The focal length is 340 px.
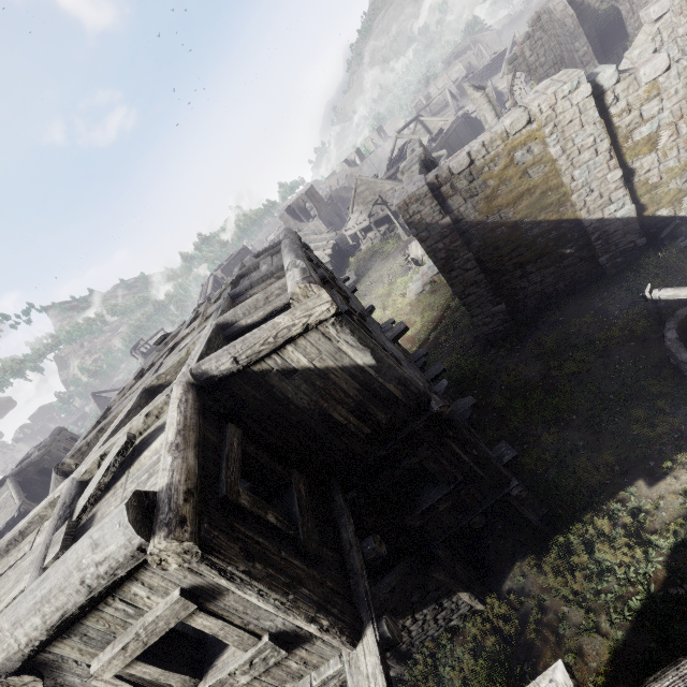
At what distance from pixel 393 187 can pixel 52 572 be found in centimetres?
3772

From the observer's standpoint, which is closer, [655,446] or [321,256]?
[655,446]

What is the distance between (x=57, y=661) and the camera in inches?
134

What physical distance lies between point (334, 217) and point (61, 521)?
61.7 m

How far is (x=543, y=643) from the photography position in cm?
664

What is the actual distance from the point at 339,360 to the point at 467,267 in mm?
9667

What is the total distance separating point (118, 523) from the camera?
119 inches

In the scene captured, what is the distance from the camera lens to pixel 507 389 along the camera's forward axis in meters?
12.8

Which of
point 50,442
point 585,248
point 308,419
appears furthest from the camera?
point 50,442

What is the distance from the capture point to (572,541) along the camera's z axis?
750 centimetres

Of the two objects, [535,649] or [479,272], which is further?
[479,272]

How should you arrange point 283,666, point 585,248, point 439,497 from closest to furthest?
point 283,666
point 439,497
point 585,248

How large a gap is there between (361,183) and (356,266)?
29.5 feet

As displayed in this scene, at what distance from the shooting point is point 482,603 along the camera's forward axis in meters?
7.71

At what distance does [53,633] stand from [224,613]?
59.8 inches

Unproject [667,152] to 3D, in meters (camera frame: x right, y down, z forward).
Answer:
(9.60, -5.65, 10.19)

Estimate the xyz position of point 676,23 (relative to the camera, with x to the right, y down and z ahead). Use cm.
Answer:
(1142, -1098, 1177)

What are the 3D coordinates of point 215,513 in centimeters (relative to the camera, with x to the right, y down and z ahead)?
(-136, 180, 363)

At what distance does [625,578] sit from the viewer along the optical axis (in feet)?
21.1

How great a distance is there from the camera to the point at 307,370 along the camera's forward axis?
5.26 metres

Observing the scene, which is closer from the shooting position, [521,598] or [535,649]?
[535,649]

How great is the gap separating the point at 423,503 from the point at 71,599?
213 inches

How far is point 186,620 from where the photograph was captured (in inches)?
135
